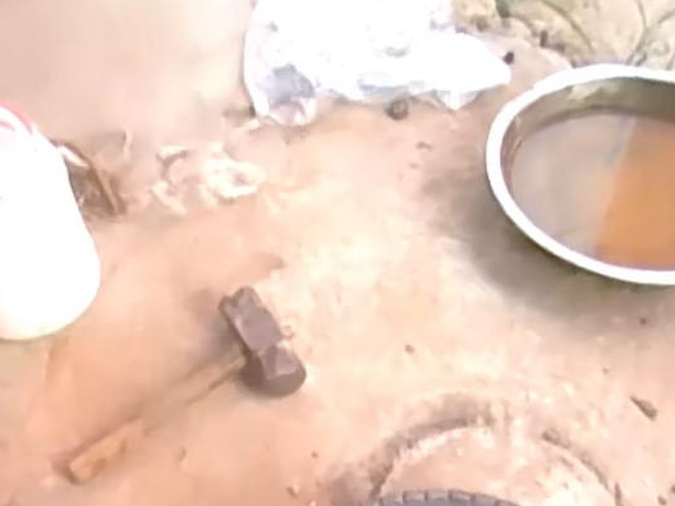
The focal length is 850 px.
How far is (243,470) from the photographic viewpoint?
964 mm

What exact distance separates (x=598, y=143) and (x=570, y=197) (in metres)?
0.094

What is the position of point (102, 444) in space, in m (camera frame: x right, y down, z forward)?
(-0.270, 0.220, 0.972)

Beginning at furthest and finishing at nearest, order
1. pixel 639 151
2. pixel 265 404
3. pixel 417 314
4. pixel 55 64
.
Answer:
1. pixel 55 64
2. pixel 639 151
3. pixel 417 314
4. pixel 265 404

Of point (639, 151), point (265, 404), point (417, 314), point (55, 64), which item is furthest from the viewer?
point (55, 64)

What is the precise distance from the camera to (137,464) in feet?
3.197

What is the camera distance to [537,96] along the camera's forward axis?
4.151ft

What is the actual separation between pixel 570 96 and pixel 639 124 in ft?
0.351

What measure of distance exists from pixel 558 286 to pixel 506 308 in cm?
8.0

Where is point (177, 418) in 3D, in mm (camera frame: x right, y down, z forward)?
(-188, 194, 994)

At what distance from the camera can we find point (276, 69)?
1455 mm

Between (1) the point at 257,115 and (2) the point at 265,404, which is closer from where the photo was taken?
(2) the point at 265,404

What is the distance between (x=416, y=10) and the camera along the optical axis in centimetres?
155.9

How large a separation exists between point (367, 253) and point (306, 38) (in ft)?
1.637

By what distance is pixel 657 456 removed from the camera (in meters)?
0.982

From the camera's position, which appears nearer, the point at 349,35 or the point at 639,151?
the point at 639,151

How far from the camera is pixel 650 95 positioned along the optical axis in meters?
1.222

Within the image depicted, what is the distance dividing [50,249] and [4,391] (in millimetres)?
185

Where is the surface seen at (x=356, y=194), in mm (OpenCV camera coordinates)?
(27, -86, 1261)

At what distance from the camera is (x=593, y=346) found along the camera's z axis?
1.084m

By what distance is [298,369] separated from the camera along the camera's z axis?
39.77 inches

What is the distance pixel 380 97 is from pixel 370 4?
10.28 inches

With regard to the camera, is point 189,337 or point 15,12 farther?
point 15,12
